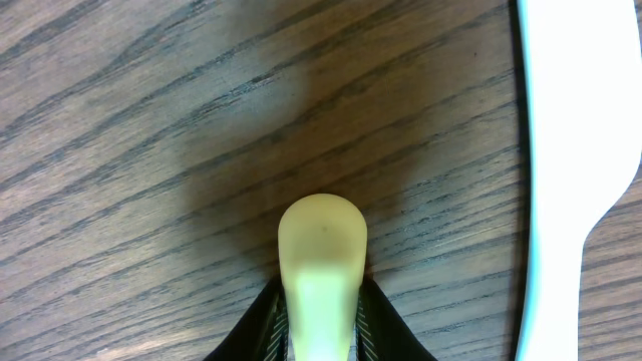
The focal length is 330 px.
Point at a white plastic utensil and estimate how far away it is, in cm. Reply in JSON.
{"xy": [580, 35], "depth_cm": 6.4}
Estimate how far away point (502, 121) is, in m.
0.074
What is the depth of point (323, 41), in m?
0.068
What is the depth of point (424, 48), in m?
0.068
